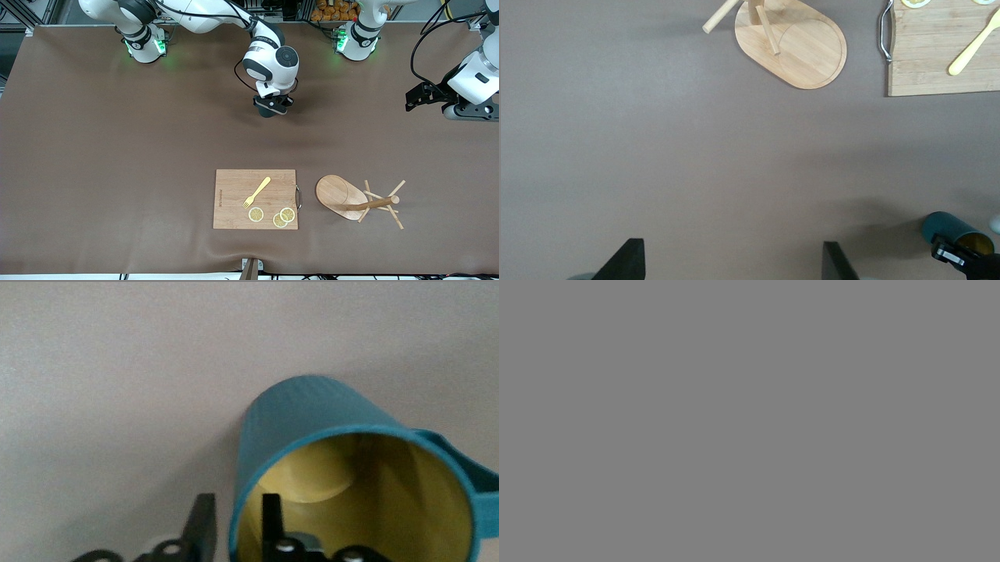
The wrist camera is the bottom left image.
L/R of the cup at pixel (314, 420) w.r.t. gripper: right
